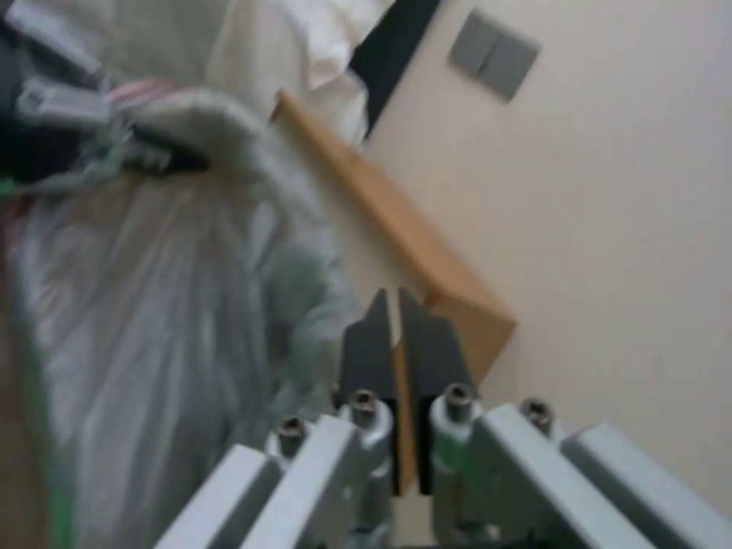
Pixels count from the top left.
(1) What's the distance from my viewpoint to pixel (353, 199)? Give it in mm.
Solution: 479 millimeters
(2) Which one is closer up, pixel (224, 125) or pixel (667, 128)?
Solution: pixel (224, 125)
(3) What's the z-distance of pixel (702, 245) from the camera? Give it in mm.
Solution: 525 millimeters
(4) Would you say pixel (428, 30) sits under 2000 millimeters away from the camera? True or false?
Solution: true
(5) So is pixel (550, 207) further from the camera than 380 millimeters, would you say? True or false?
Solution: true
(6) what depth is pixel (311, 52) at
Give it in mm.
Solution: 686 millimeters
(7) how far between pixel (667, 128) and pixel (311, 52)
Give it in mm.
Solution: 596 millimeters
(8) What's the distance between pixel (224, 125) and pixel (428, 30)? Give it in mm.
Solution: 752 millimeters
